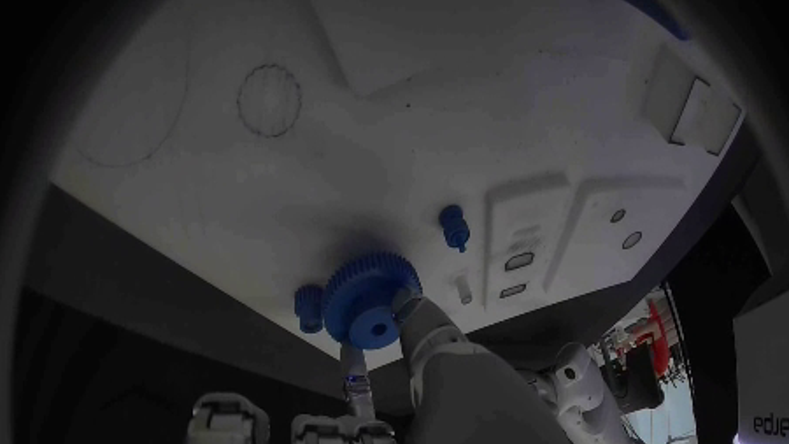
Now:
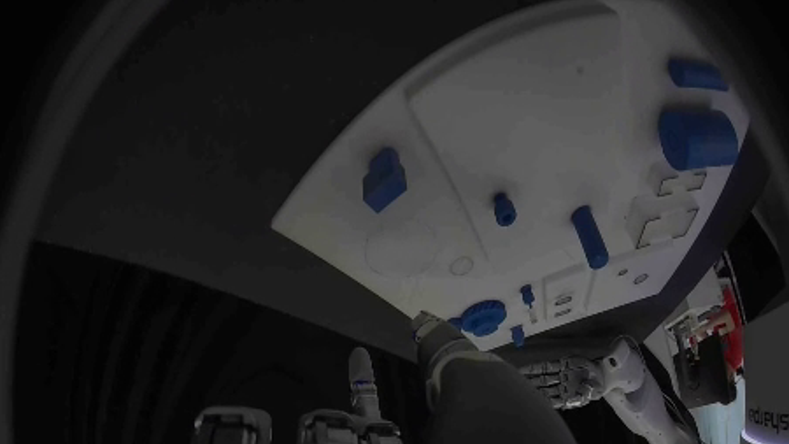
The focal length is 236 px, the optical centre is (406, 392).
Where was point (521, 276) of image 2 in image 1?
[440, 173]
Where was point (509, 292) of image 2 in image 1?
[414, 222]
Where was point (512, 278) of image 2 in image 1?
[419, 174]
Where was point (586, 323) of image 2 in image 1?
[535, 320]
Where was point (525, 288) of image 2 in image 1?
[448, 212]
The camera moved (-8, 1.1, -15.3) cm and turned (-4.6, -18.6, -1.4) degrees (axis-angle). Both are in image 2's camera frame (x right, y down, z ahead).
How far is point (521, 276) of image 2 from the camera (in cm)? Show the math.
Same point in image 1: (440, 173)
Lens distortion: too large to triangulate
Depth ~ 23.1 cm
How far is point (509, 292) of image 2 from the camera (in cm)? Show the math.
Same point in image 1: (414, 222)
Lens distortion: too large to triangulate
Depth ~ 25.9 cm
